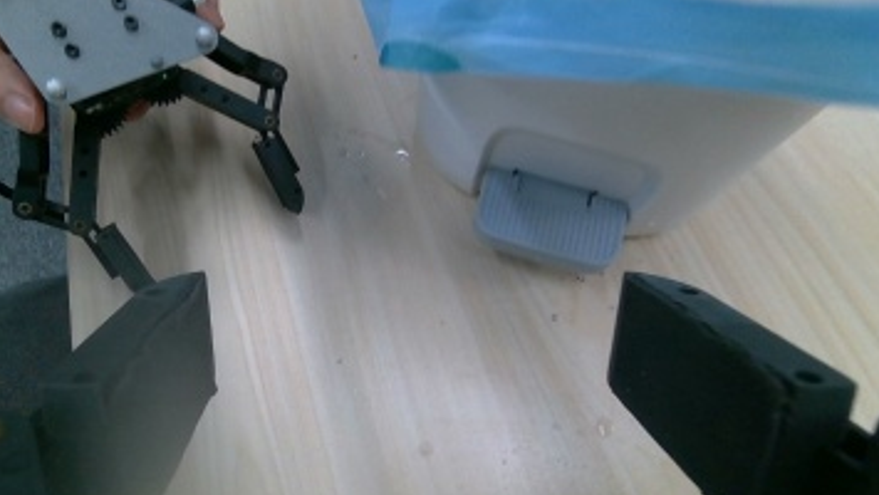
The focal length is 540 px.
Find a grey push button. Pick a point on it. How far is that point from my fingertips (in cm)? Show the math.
Where the fingertips would meet: at (405, 300), depth ~ 11.2 cm
Grey push button: at (548, 221), depth ~ 25.2 cm
Ahead = object depth - fingertip depth = 25.2 - 11.2 = 14.0 cm
Right of the fingertips ~ 7.8 cm
Down from the fingertips ~ -2.9 cm
Straight-line distance = sqrt(ahead**2 + right**2 + down**2) = sqrt(14.0**2 + 7.8**2 + (-2.9)**2) = 16.3 cm
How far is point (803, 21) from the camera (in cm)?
10.6
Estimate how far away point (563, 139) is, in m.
0.23
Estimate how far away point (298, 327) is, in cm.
26.5
